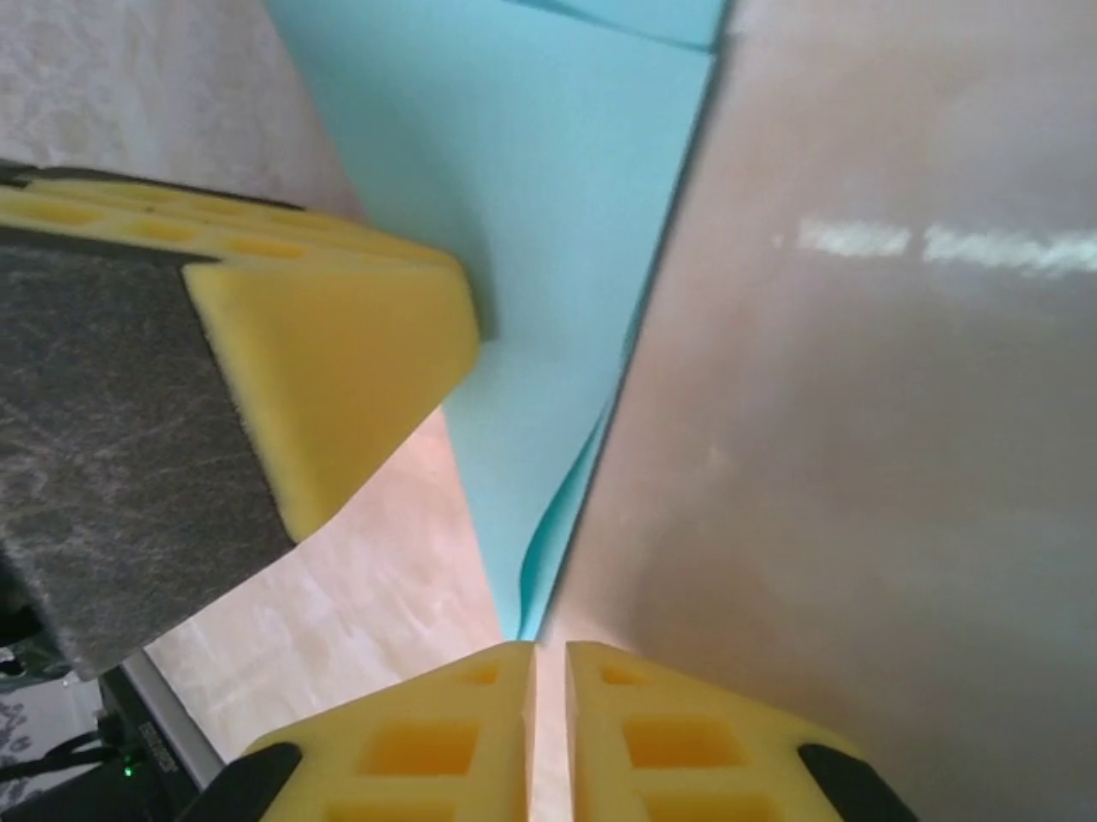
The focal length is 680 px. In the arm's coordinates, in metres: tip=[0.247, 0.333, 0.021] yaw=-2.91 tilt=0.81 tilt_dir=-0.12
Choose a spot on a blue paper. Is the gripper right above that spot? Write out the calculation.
Blue paper: pixel (511, 136)
Where the gripper would land: (611, 639)
Gap right in the image: about -0.018 m
Gap up in the image: about 0.074 m
Image right, in the arm's axes = (cos(yaw), sin(yaw)) = (cos(-2.91), sin(-2.91)) = (-0.973, -0.230)
Image up, in the arm's axes = (-sin(yaw), cos(yaw)) = (0.230, -0.973)
Move = gap right * image right + gap up * image up = -0.018 * (-0.973, -0.230) + 0.074 * (0.230, -0.973) = (0.035, -0.068) m
New position = tip + move = (0.247, 0.333) + (0.035, -0.068) = (0.282, 0.265) m
Distance to move = sqrt(0.035^2 + (-0.068)^2) = 0.076 m
Lined up (within 0.02 m)? 0.076 >= 0.02, so no
